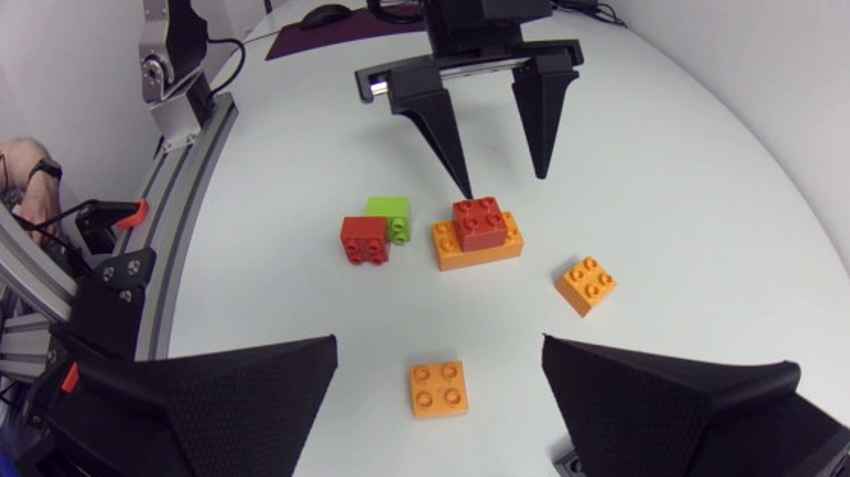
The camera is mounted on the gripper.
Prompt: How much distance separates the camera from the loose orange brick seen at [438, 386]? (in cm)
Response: Approx. 18.9cm.

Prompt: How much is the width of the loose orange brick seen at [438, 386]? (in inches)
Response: Approx. 1.3in.

